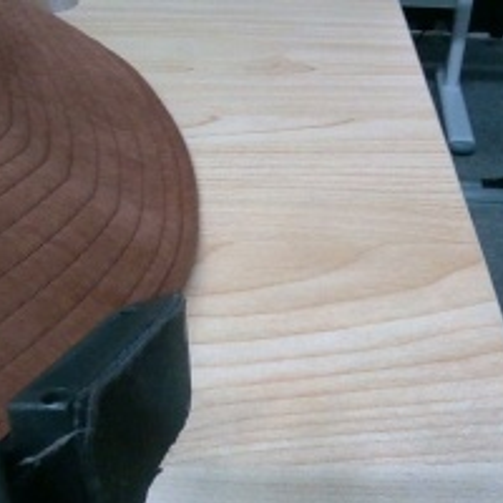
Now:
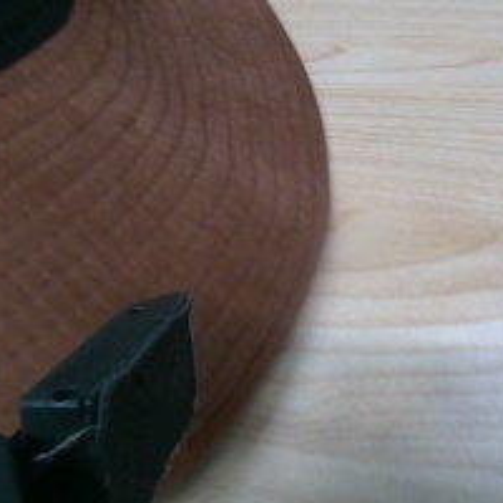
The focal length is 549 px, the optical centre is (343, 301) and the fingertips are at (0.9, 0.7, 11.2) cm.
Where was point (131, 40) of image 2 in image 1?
out of view
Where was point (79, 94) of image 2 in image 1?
out of view
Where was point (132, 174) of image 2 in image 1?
out of view
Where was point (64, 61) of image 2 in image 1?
out of view
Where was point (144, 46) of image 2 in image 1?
[10, 104]
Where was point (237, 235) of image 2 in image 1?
[93, 256]
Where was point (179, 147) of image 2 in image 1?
[33, 176]
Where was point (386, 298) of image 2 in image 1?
[251, 314]
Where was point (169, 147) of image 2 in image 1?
[21, 175]
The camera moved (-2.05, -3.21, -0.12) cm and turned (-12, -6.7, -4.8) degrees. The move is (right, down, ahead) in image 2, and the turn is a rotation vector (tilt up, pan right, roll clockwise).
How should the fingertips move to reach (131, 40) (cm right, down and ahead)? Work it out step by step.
Same point in image 1: out of view, so can't triangulate
Depth ≈ 17.7 cm
Right of the camera = (x - centre x) * depth / focal length = (131 - 343) * 17.7 / 549 = -6.8 cm
Down from the camera = (y - centre y) * depth / focal length = (40 - 301) * 17.7 / 549 = -8.4 cm
From the fingertips = (right, down, depth) - fingertips = (-6.8, -8.4, 17.7) - (0.9, 0.7, 11.2) = (-7.7, -9.1, 6.5) cm
Between the fingers? no
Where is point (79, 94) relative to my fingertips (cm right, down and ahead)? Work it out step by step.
Same point in image 1: out of view, so can't triangulate
Depth ≈ 14.6 cm
Right of the camera = (x - centre x) * depth / focal length = (79 - 343) * 14.6 / 549 = -7.0 cm
Down from the camera = (y - centre y) * depth / focal length = (94 - 301) * 14.6 / 549 = -5.5 cm
From the fingertips = (right, down, depth) - fingertips = (-7.0, -5.5, 14.6) - (0.9, 0.7, 11.2) = (-7.9, -6.2, 3.4) cm
Between the fingers? no
